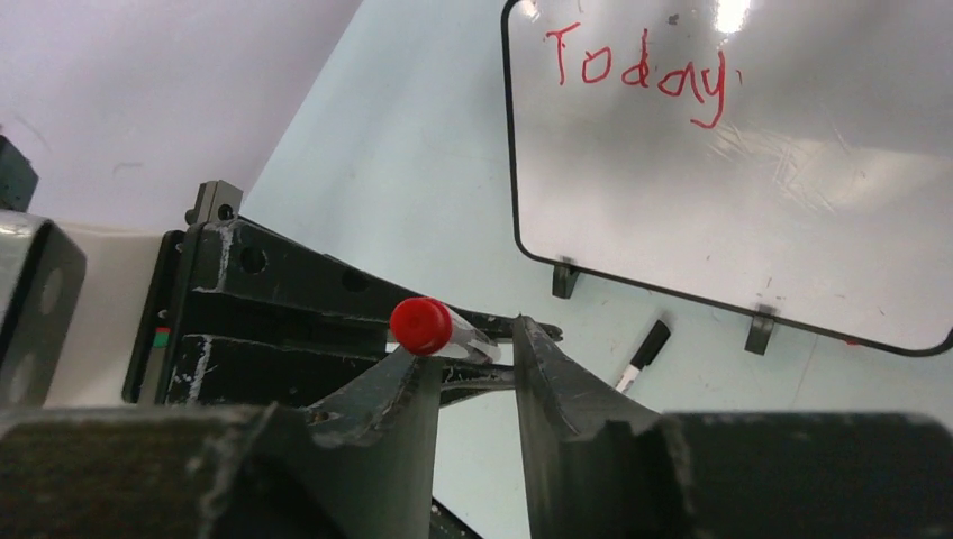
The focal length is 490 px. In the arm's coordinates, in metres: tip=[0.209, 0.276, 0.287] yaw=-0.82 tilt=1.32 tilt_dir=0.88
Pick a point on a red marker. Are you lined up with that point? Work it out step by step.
Red marker: pixel (432, 330)
Spot straight below the gripper: (639, 416)
Offset right in the image ≈ 0.015 m (measured parallel to the ground, though from here the point appears left of the landing spot)
Offset up in the image ≈ -0.015 m (measured parallel to the ground, though from here the point appears above the landing spot)
Image right, in the arm's axes = (cos(yaw), sin(yaw)) = (cos(-0.82), sin(-0.82)) = (0.682, -0.731)
Image up, in the arm's axes = (-sin(yaw), cos(yaw)) = (0.731, 0.682)
Move = offset right · image right + offset up · image up = 0.015 · (0.682, -0.731) + (-0.015) · (0.731, 0.682) = (-0.001, -0.021) m
Goal = tip + move = (0.209, 0.276) + (-0.001, -0.021) = (0.208, 0.255) m
Length of the move = √((-0.001)² + (-0.021)²) = 0.021 m
Lined up (within 0.02 m)? 0.021 ≥ 0.02, so no
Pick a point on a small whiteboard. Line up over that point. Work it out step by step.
Small whiteboard: pixel (733, 124)
Spot straight below the gripper: (639, 416)
Offset right in the image ≈ 0.098 m
Offset up in the image ≈ 0.151 m
Image right, in the arm's axes = (cos(yaw), sin(yaw)) = (cos(-0.82), sin(-0.82)) = (0.682, -0.731)
Image up, in the arm's axes = (-sin(yaw), cos(yaw)) = (0.731, 0.682)
Move = offset right · image right + offset up · image up = 0.098 · (0.682, -0.731) + 0.151 · (0.731, 0.682) = (0.177, 0.031) m
Goal = tip + move = (0.209, 0.276) + (0.177, 0.031) = (0.386, 0.307) m
Length of the move = √(0.177² + 0.031²) = 0.180 m
Lined up already (within 0.02 m)? 0.180 ≥ 0.02, so no
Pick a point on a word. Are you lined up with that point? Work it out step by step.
Word: pixel (633, 78)
Spot straight below the gripper: (639, 416)
Offset right in the image ≈ 0.048 m
Offset up in the image ≈ 0.189 m
Image right, in the arm's axes = (cos(yaw), sin(yaw)) = (cos(-0.82), sin(-0.82)) = (0.682, -0.731)
Image up, in the arm's axes = (-sin(yaw), cos(yaw)) = (0.731, 0.682)
Move = offset right · image right + offset up · image up = 0.048 · (0.682, -0.731) + 0.189 · (0.731, 0.682) = (0.171, 0.094) m
Goal = tip + move = (0.209, 0.276) + (0.171, 0.094) = (0.380, 0.370) m
Length of the move = √(0.171² + 0.094²) = 0.195 m
Lined up (within 0.02 m)? 0.195 ≥ 0.02, so no
